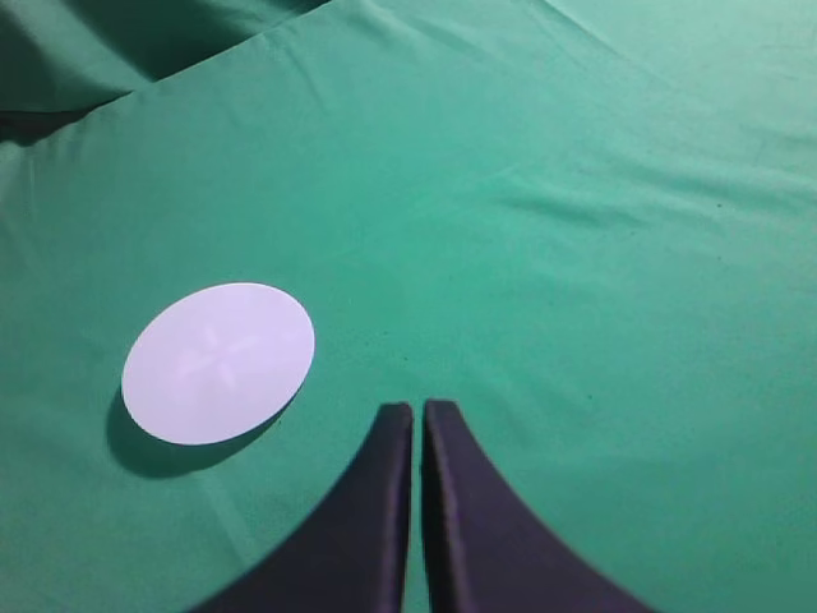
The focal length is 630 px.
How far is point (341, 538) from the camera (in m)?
0.074
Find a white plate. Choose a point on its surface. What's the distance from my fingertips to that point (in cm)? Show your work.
Where the fingertips would meet: at (420, 450), depth ≈ 12.0 cm
White plate: at (220, 363), depth ≈ 38.8 cm
Ahead = object depth - fingertip depth = 38.8 - 12.0 = 26.8 cm
Right of the fingertips ≈ -11.9 cm
Down from the fingertips ≈ 1.7 cm
Distance = √(ahead² + right² + down²) = √(26.8² + (-11.9)² + 1.7²) = 29.4 cm
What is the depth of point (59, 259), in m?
0.510
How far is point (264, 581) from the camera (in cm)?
6.4
